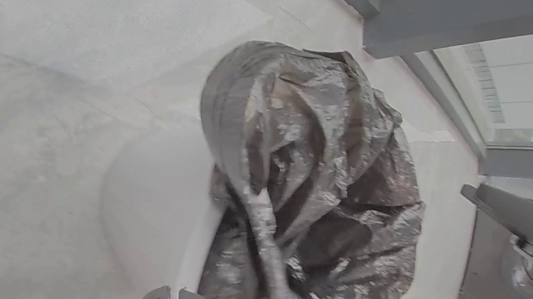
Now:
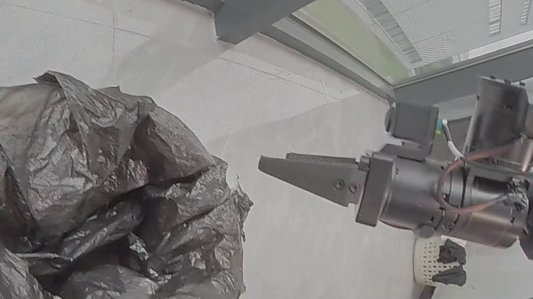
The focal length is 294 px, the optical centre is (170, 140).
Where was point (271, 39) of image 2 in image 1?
[405, 64]
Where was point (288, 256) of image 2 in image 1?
hidden
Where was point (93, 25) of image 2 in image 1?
out of view
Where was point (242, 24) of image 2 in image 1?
[391, 42]
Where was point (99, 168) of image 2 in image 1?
[348, 178]
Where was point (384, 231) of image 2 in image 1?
[435, 289]
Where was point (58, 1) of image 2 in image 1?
out of view
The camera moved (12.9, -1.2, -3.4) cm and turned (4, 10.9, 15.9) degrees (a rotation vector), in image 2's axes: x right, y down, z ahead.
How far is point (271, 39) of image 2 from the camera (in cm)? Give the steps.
In image 1: (405, 64)
Lens distortion: too large to triangulate
Depth by eye ≈ 81.0 cm
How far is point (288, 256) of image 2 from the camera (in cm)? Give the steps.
In image 1: hidden, so can't triangulate
Depth by eye ≈ 67.7 cm
